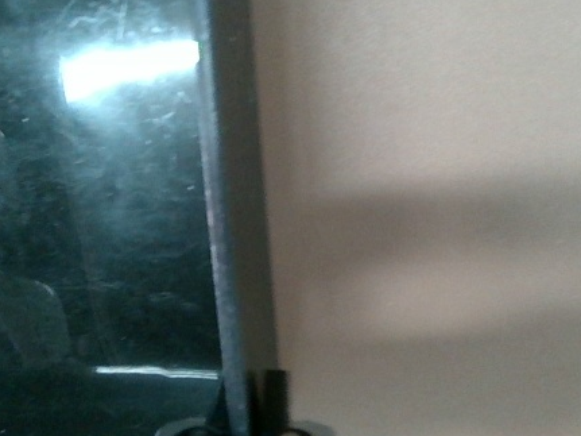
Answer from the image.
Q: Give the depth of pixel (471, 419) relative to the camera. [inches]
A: 8.4 in
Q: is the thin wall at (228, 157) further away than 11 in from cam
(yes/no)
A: no
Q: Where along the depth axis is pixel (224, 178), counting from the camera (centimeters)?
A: 11.3 cm
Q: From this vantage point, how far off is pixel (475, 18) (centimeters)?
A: 19.2 cm
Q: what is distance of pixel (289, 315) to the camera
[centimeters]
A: 21.5 cm
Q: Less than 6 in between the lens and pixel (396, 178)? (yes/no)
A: no
